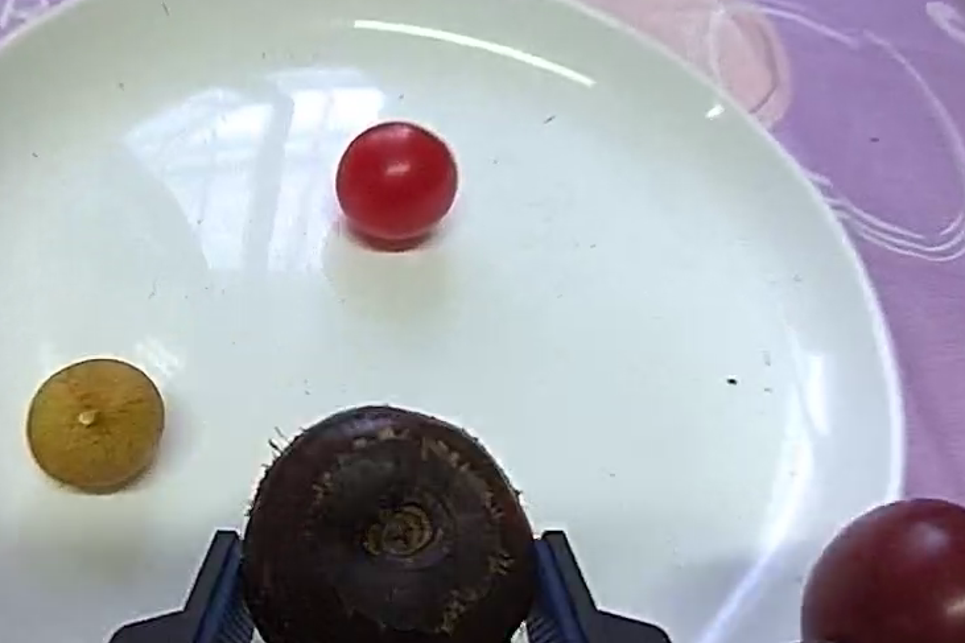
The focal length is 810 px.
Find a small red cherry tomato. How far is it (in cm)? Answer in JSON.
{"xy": [396, 184], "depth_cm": 19.4}
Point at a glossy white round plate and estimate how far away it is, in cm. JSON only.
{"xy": [664, 122], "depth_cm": 24.3}
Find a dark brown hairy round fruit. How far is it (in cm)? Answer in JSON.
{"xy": [390, 553], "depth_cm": 10.8}
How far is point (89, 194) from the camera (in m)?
0.203
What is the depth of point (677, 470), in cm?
18.9
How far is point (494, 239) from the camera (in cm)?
22.0
